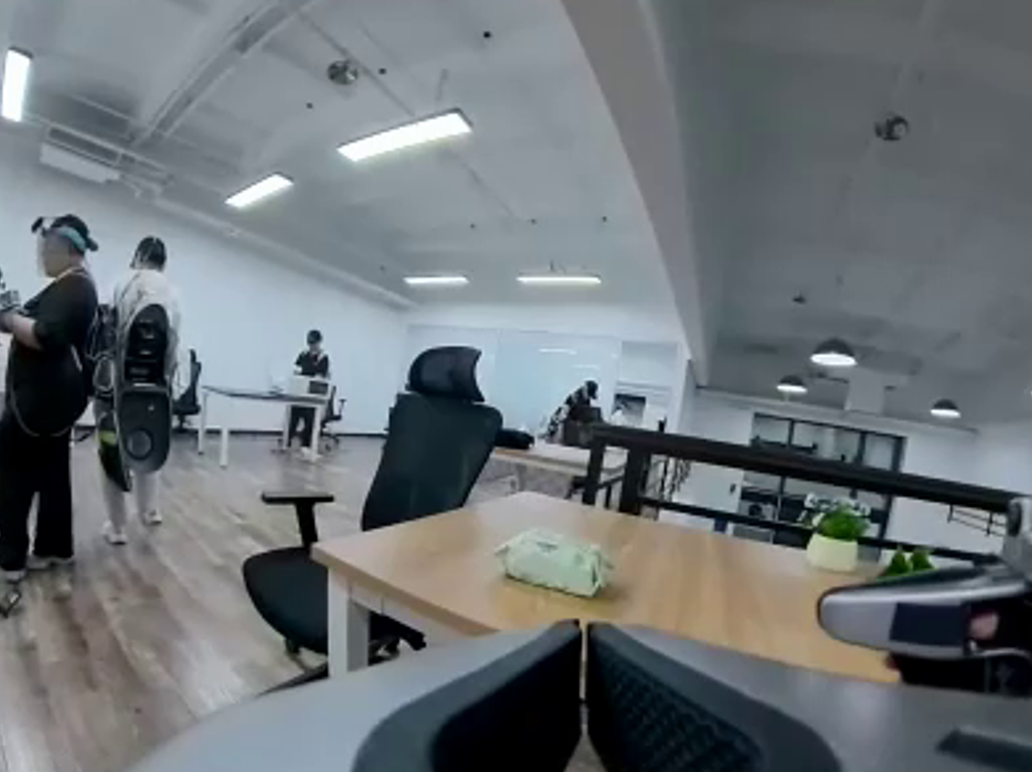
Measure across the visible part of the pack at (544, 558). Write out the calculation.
Physical span ≈ 17.3 cm
Edges: (502, 547), (609, 576)
Span in pixels = √((609 - 502)² + (576 - 547)²) = 111 px
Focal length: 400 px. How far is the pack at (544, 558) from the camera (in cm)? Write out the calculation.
Depth = focal length · physical span / span in pixels = 400 · 17.3 / 111 = 62.3 cm
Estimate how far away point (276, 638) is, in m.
1.270
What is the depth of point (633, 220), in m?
4.432
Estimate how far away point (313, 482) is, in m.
3.540
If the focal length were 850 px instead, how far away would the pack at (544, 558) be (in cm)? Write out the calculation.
Depth = focal length · physical span / span in pixels = 850 · 17.3 / 111 = 132.5 cm
